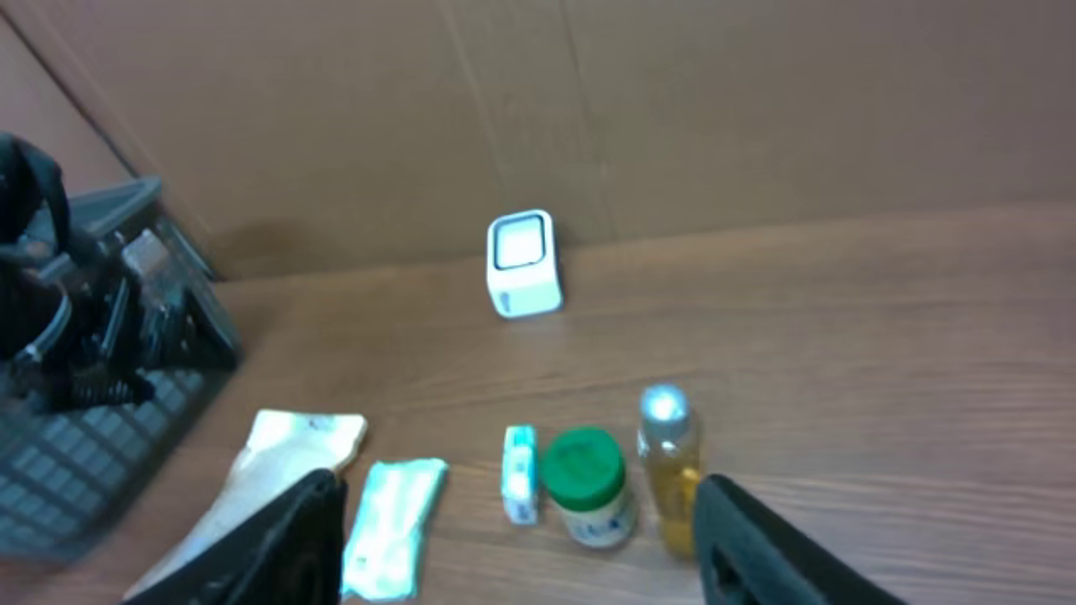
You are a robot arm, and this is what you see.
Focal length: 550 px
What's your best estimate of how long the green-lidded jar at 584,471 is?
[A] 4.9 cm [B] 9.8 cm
B
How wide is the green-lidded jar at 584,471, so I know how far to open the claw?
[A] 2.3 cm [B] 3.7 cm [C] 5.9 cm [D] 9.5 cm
C
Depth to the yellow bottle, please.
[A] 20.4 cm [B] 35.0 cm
B
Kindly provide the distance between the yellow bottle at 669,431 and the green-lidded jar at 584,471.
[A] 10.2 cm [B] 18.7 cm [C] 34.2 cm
A
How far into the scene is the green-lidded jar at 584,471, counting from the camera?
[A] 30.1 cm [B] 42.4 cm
B
